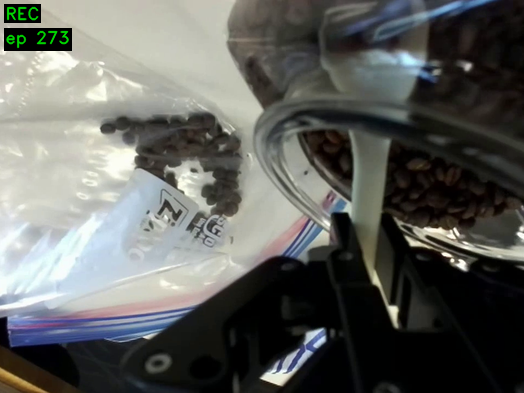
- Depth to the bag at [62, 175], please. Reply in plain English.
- About 0.284 m.
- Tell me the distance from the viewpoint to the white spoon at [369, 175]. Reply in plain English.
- Its depth is about 0.148 m.
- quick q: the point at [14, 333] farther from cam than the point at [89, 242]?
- Yes
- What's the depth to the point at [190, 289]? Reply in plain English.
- About 0.248 m.
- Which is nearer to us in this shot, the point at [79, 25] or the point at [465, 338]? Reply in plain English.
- That would be the point at [465, 338].
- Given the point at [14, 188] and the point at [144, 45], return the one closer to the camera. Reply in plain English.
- The point at [144, 45] is closer.
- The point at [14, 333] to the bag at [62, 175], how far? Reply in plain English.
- Somewhere around 0.120 m.
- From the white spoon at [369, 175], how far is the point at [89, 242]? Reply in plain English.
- Straight line: 0.162 m.
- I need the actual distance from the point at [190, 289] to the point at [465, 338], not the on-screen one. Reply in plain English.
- Approximately 0.189 m.
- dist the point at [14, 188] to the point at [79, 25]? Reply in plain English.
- 0.126 m or so.
